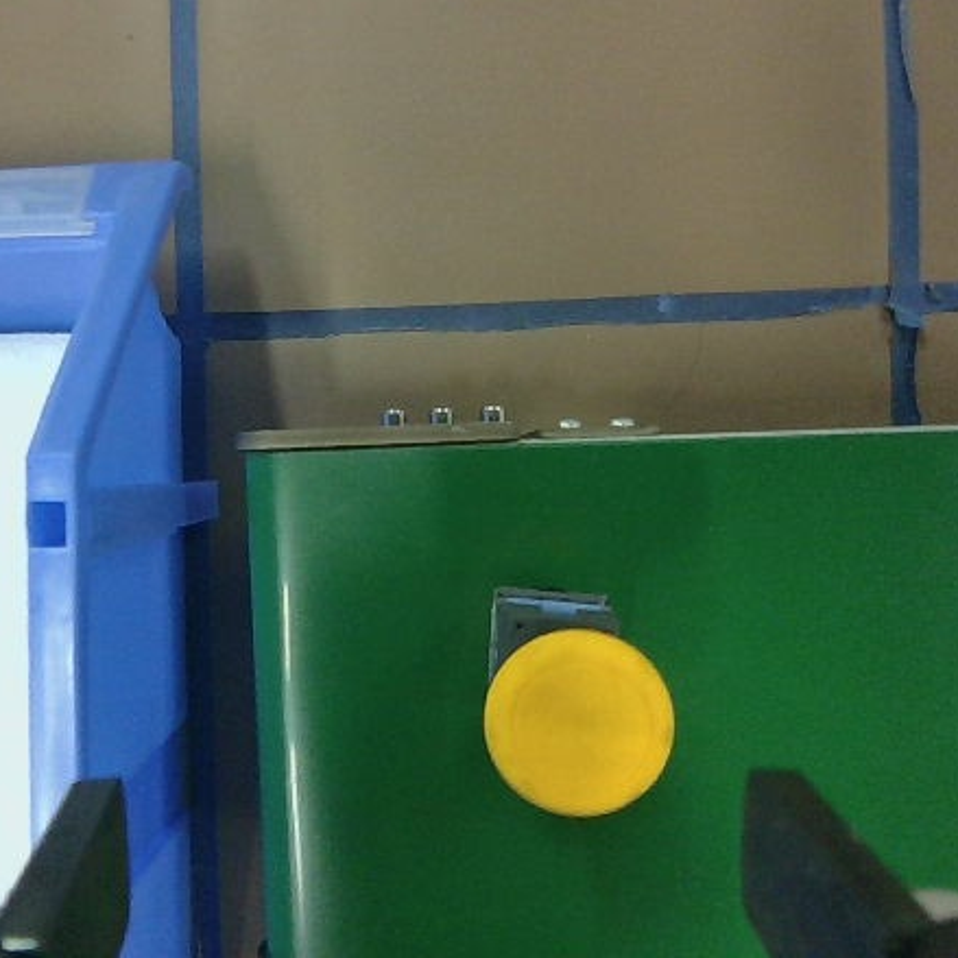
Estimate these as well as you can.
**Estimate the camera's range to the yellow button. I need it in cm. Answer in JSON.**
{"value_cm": 26.0}

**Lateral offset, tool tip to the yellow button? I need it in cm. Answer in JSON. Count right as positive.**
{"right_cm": 4.5}

